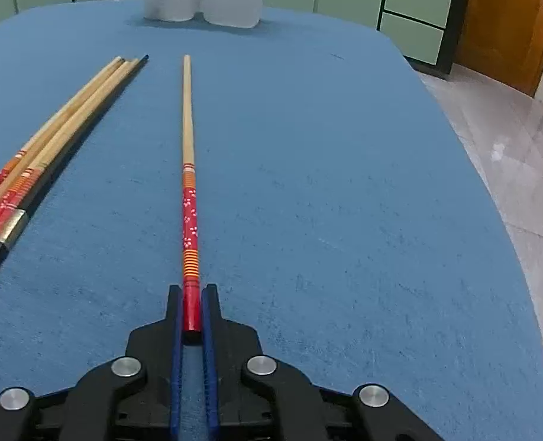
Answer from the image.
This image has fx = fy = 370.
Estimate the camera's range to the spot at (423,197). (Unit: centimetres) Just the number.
19.6
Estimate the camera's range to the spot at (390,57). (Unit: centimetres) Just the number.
37.1
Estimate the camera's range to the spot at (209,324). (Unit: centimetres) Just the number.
9.9
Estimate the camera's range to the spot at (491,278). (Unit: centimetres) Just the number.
16.1
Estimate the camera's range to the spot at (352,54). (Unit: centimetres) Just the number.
35.0
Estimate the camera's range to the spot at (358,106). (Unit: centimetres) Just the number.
26.1
